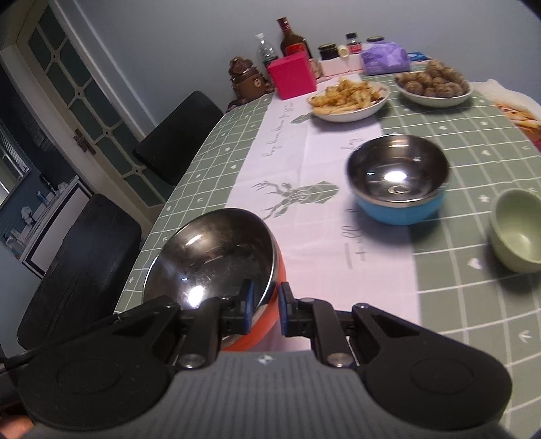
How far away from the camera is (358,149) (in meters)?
0.30

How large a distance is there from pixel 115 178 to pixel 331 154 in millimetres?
1831

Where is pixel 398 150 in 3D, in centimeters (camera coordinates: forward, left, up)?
(29.0, -17.3, 10.1)

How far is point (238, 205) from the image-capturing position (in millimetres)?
445

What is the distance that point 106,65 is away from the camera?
866 mm

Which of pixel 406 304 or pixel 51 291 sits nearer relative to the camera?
pixel 406 304

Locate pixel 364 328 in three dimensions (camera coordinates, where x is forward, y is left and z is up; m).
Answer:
(0.074, -0.032, -0.033)

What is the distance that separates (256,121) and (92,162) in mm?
1584

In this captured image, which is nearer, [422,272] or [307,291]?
[422,272]

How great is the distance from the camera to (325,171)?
0.41m

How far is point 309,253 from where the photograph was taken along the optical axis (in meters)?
0.32

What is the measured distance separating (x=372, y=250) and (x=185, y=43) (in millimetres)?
1035

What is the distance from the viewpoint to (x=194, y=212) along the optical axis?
491 mm

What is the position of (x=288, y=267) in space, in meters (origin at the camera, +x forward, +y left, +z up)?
(0.316, -0.028, -0.050)

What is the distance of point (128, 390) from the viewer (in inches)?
1.60

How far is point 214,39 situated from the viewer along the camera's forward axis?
77.1 centimetres

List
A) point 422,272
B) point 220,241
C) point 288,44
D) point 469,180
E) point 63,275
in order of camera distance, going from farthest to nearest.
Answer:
point 288,44
point 63,275
point 469,180
point 422,272
point 220,241

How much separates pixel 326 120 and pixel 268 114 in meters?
0.22

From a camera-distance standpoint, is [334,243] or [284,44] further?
[284,44]

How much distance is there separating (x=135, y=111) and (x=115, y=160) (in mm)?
656

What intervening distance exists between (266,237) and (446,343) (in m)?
0.13

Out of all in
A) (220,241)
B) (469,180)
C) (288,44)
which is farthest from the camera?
(288,44)

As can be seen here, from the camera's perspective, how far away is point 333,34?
0.69m
